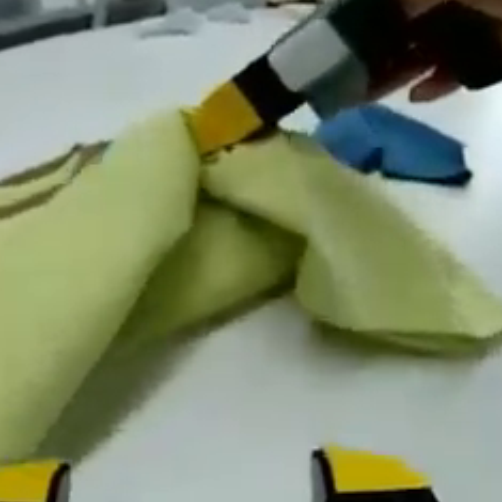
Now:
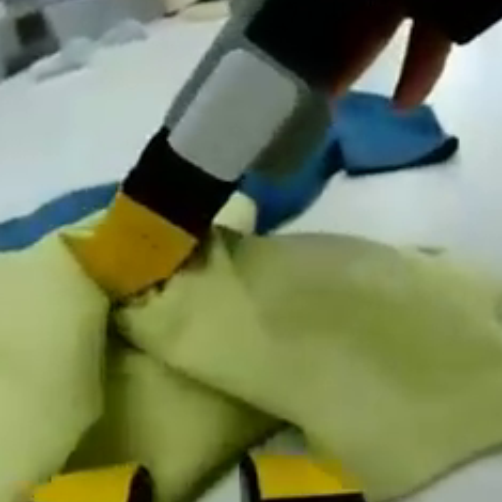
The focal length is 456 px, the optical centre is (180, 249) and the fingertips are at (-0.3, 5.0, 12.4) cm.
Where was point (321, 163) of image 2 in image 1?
[365, 158]
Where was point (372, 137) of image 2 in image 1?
[409, 154]
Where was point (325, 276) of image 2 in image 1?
[349, 183]
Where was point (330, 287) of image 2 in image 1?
[351, 190]
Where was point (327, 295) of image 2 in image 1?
[348, 194]
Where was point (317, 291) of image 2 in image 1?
[342, 188]
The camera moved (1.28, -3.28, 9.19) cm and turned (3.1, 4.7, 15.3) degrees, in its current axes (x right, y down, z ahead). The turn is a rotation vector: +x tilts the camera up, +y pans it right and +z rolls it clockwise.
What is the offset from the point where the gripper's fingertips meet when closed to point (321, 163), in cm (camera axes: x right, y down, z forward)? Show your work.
Match in image 1: (365, 158)
Lens distortion: too large to triangulate
Depth ≈ 25.9 cm
Right of the camera ≈ 8.4 cm
Down from the camera ≈ -5.1 cm
Offset = (right, down, depth) - fingertips = (8.4, -5.1, 25.9) - (-0.3, 5.0, 12.4) = (8.7, -10.1, 13.5) cm
Between the fingers? no
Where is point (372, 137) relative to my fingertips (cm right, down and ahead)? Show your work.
Match in image 1: (409, 154)
Lens distortion: too large to triangulate
Depth ≈ 28.2 cm
Right of the camera ≈ 13.0 cm
Down from the camera ≈ -7.5 cm
Offset = (right, down, depth) - fingertips = (13.0, -7.5, 28.2) - (-0.3, 5.0, 12.4) = (13.3, -12.5, 15.8) cm
Between the fingers? no
